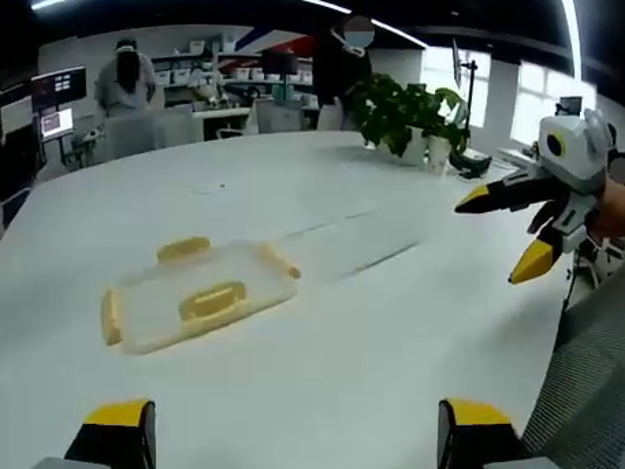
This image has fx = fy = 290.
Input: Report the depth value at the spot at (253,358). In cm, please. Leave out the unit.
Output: 20.1
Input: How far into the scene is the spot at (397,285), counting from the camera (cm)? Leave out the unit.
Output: 28.9
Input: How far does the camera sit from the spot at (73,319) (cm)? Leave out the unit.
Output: 21.3
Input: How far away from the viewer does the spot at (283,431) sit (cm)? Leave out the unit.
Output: 15.0
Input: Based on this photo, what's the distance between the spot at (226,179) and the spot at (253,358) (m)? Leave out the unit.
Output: 0.450
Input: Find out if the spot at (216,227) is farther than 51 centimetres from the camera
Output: No
